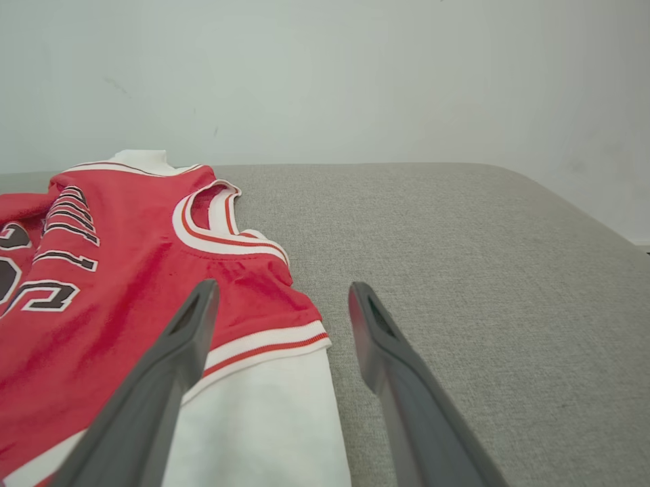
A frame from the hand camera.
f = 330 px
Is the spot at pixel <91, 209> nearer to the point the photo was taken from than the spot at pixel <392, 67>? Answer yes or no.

Yes.

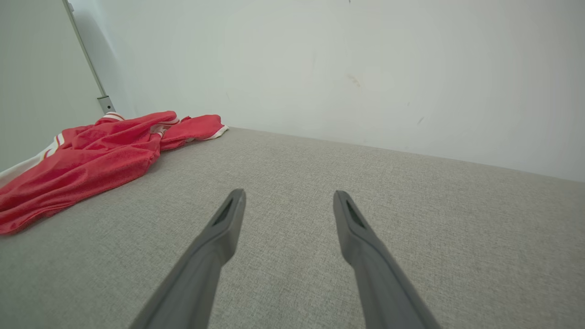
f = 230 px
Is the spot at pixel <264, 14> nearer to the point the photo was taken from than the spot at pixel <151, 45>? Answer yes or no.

Yes.

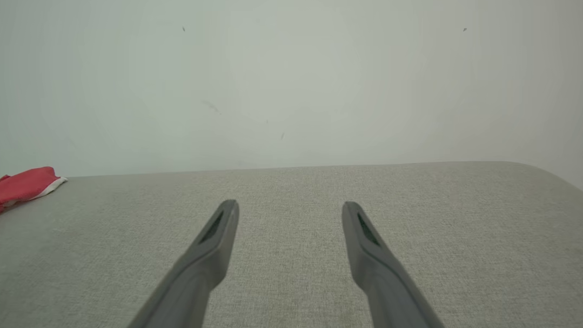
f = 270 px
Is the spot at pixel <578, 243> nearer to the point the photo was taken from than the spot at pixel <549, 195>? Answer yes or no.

Yes.

